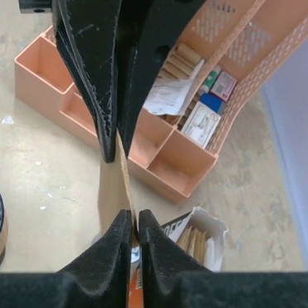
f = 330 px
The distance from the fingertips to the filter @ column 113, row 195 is 0.026 metres.
